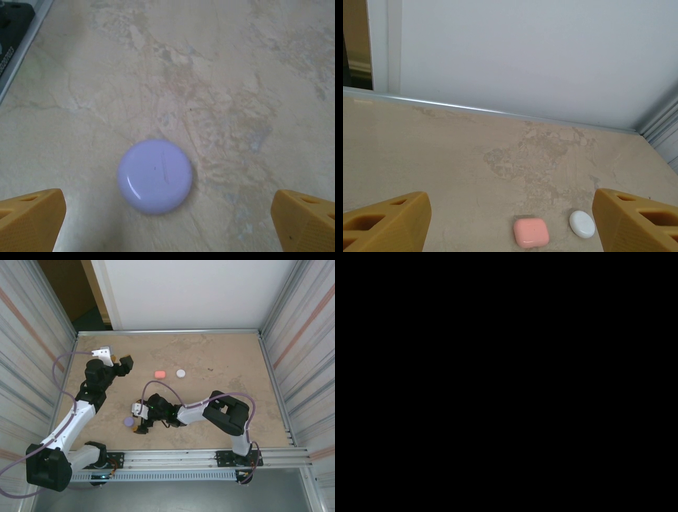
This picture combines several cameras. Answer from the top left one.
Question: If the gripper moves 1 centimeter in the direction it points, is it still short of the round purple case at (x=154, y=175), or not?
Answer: yes

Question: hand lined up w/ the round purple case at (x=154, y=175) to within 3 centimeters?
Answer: yes

